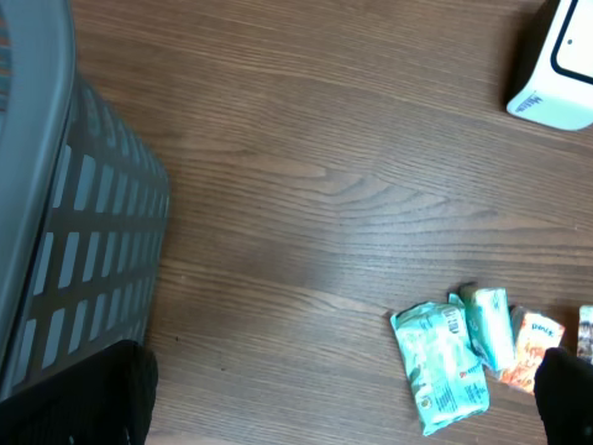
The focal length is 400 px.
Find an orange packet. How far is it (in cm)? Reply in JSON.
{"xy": [539, 331], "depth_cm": 39.5}
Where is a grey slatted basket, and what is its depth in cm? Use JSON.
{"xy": [72, 272], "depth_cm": 18.5}
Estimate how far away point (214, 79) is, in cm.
40.0
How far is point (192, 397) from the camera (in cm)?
38.7
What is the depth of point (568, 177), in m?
0.436
